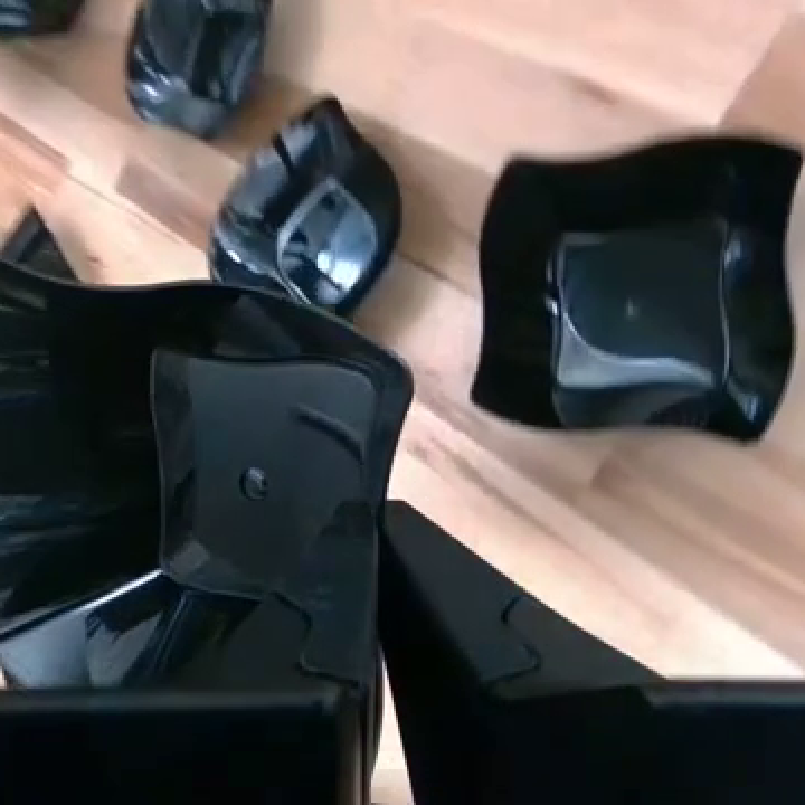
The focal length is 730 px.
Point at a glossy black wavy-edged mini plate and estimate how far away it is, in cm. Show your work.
Pixel: (640, 334)
Edges: (630, 426), (647, 149)
Apparent size = sqrt((647 - 630)**2 + (426 - 149)**2) = 278 px
True size ~ 8.4 cm
Depth = focal length * true size / apparent size = 730 * 8.4 / 278 = 22.1 cm
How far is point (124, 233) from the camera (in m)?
0.376
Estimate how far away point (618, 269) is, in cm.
24.5
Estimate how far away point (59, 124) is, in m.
0.410
